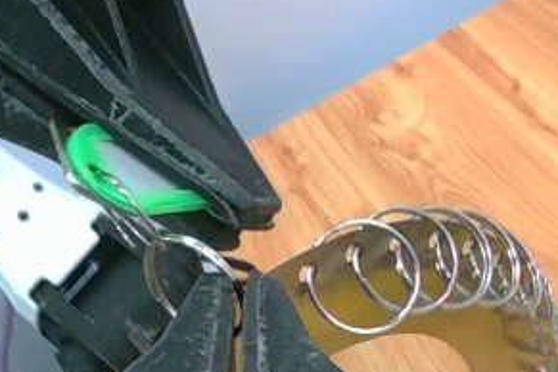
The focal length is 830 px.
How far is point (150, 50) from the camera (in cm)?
18.6
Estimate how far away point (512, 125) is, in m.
0.589
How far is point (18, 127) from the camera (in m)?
0.158
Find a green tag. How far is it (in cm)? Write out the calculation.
Location: (160, 200)
Edge pixels: (67, 138), (175, 213)
Span in pixels = sqrt((175 - 67)^2 + (213 - 138)^2) = 131 px
Real span: about 2.5 cm
Depth = focal length * real span / span in pixels = 830 * 2.5 / 131 = 15.8 cm
